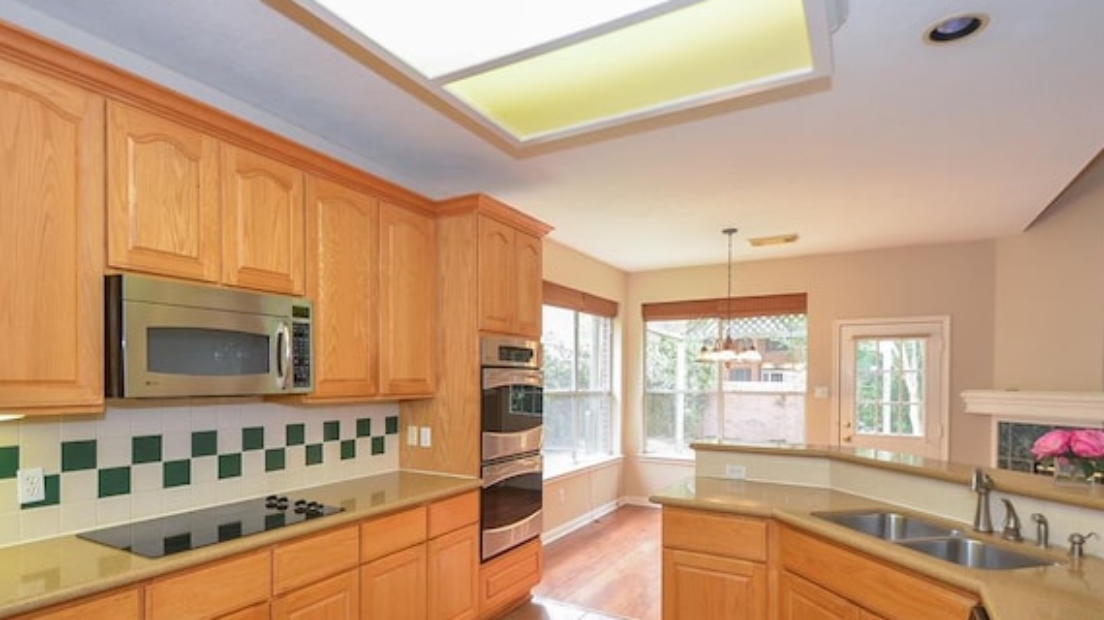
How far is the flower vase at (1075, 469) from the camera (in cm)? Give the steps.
Endpoints: (1052, 467), (1094, 471)
True size: about 15.3 cm
Size in pixels = sqrt((1094 - 1052)^2 + (471 - 467)^2) = 42 px
Focal length: about 560 px
Distance from the camera = focal length * true size / size in pixels = 560 * 15.3 / 42 = 204.0 cm
